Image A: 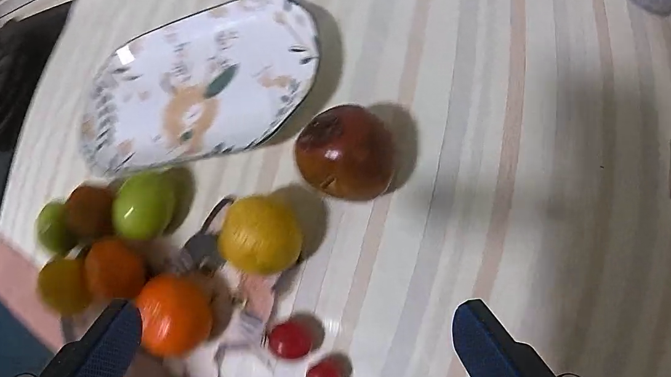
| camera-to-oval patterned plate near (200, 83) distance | 347 millimeters. |
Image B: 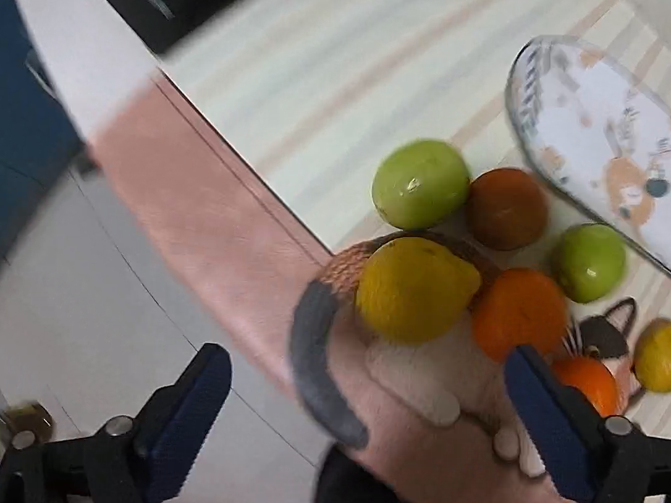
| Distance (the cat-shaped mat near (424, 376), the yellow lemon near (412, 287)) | 81 millimeters. |
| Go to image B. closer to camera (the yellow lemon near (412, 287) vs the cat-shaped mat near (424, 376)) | The yellow lemon. |
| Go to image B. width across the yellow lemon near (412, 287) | 65 millimeters. |
